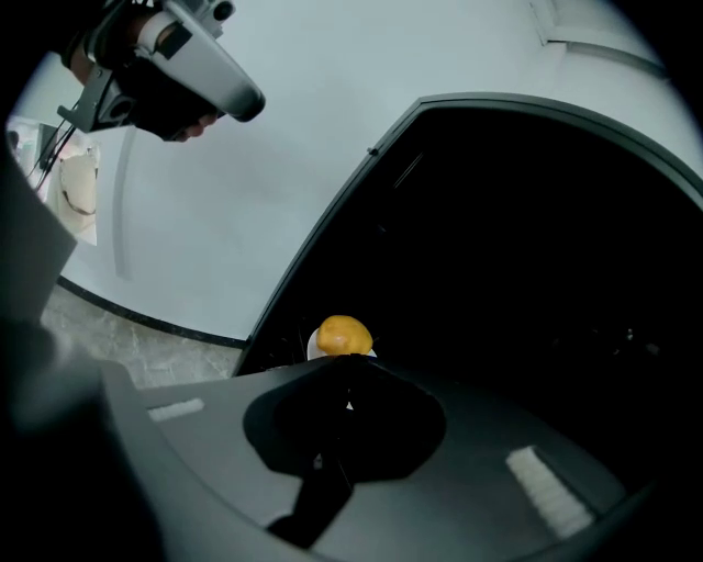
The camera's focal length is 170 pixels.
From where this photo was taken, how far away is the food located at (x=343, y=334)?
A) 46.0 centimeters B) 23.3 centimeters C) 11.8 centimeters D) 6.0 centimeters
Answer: B
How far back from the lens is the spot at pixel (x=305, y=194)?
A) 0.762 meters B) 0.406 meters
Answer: B
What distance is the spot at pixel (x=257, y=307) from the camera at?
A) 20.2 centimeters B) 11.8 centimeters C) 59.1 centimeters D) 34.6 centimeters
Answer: C
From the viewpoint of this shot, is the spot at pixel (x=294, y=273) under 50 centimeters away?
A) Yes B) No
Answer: A
